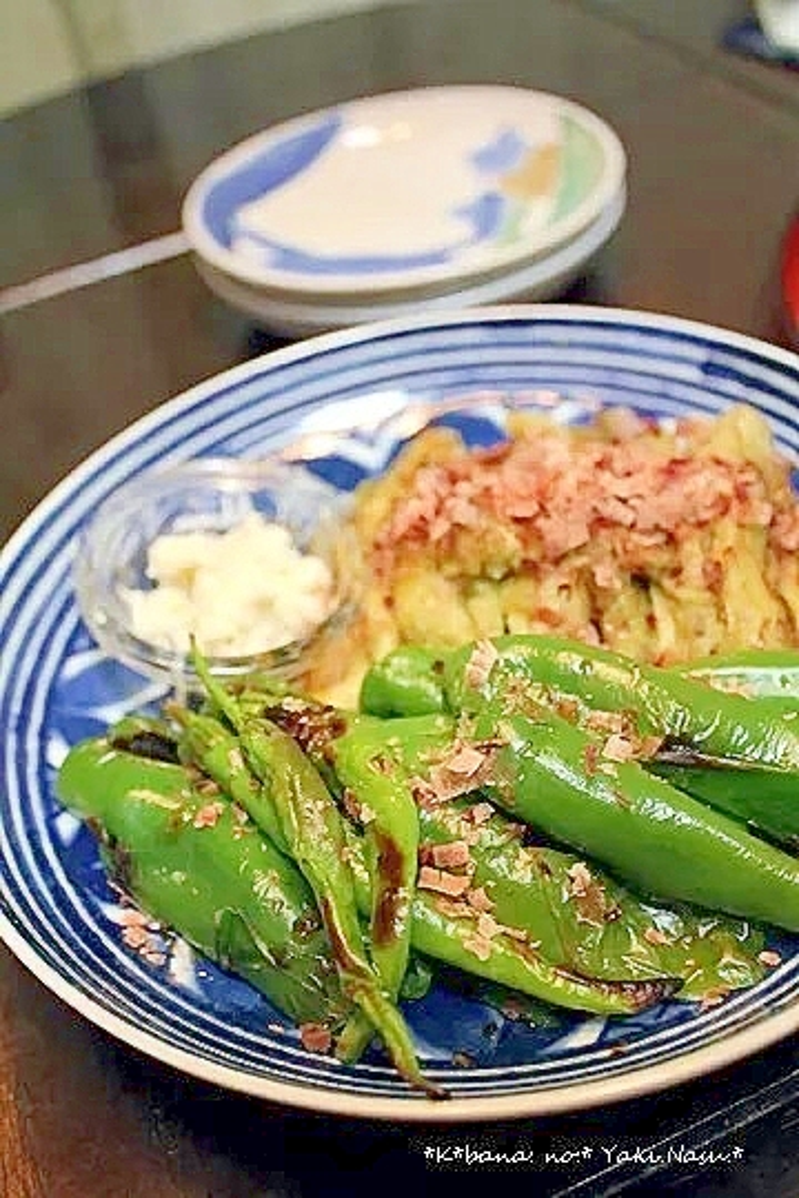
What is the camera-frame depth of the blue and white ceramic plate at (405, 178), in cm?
82.6
